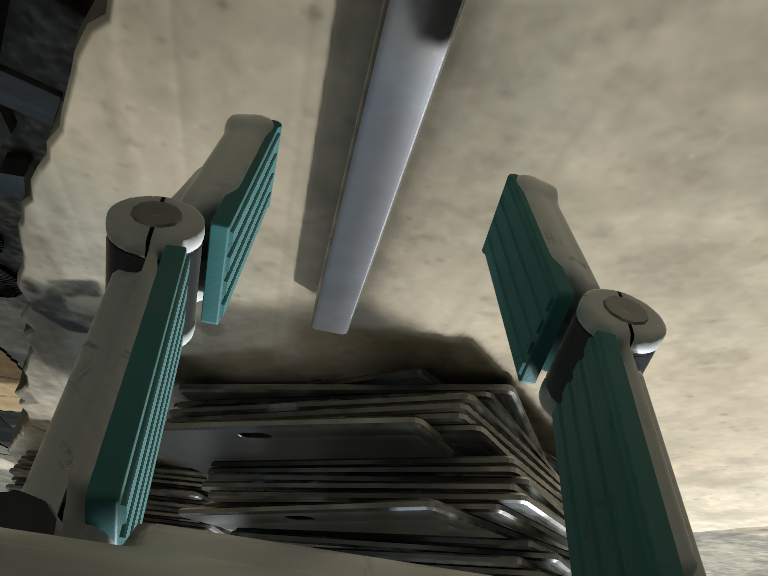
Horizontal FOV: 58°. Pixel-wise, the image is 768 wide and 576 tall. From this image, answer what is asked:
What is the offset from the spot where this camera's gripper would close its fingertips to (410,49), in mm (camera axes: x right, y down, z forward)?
(7, -47, 16)

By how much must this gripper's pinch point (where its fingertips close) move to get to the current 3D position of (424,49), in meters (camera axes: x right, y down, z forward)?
(0.010, -0.047, 0.015)

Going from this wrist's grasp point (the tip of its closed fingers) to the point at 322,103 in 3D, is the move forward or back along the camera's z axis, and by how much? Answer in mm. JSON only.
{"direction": "forward", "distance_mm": 68}

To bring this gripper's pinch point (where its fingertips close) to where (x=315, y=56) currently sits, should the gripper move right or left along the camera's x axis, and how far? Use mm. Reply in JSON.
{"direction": "left", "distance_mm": 22}

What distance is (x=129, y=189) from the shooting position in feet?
0.991

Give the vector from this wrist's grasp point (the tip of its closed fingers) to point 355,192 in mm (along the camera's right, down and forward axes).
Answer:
(-11, -17, 77)

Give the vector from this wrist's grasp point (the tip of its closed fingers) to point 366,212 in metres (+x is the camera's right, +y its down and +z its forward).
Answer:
(-0.007, -0.011, 0.088)

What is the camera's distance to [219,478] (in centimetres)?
51.8

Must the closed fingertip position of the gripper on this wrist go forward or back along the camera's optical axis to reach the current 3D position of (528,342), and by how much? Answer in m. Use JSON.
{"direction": "back", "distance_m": 0.027}

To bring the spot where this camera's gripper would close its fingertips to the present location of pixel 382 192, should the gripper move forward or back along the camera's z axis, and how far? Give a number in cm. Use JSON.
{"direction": "forward", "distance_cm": 7.5}

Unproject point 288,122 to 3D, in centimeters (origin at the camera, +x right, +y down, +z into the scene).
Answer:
(-3.4, -6.0, 25.0)

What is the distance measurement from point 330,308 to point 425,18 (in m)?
0.181

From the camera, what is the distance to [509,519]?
422 mm

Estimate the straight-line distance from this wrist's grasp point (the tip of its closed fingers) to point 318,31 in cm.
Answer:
7.6

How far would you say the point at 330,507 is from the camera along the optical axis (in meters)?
0.440

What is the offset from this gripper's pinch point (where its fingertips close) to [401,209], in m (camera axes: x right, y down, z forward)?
(0.007, -0.016, 0.119)

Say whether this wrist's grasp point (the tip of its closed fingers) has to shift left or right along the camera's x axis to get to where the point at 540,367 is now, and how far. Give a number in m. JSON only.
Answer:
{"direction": "right", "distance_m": 0.032}

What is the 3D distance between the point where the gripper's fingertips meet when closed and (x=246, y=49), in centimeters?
8.9
